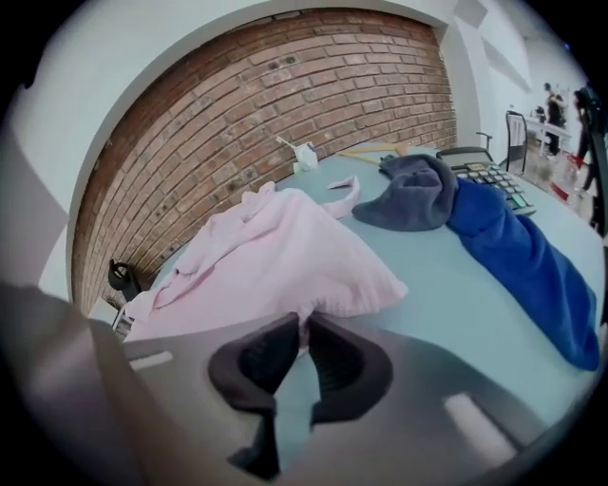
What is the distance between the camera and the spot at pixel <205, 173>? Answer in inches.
19.4 in
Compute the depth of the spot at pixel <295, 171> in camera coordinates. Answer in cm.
57.6 cm
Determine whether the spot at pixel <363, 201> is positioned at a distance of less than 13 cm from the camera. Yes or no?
No
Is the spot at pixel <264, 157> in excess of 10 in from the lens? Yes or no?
Yes
